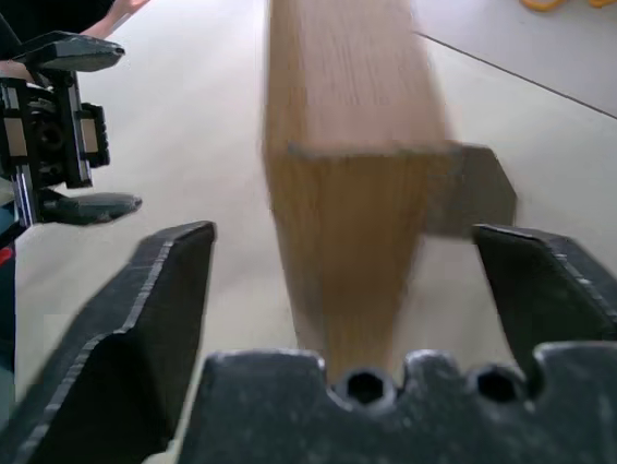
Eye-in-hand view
Query: So how far is the surface at 605,127 from the surface at 79,49? Report lengths in inches. Just the number.
Result: 9.8
Query: Camera-to-surface at 605,127 range? Report lengths in inches. Just the number.
Result: 8.0
Query: Estimate the distance between the camera and the surface at 533,102. Report lengths in inches. Just the number.
Result: 9.0
Query: Depth to the surface at 149,311, please. Report lengths in inches. Just the number.
Result: 2.5
